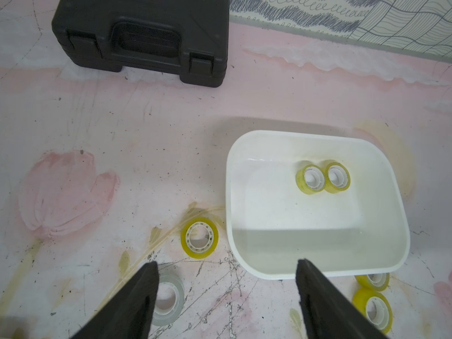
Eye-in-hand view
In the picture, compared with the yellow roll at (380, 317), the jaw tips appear higher.
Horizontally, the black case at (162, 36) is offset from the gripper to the left.
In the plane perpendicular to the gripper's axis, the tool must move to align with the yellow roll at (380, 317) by 21.1 cm right and 20.5 cm down.
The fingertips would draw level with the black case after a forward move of 26.7 cm.
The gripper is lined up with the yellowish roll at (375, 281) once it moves 21.2 cm right and 17.5 cm down.
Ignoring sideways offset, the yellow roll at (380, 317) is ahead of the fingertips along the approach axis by 8.2 cm.
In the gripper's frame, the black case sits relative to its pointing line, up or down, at 12.0 cm up.
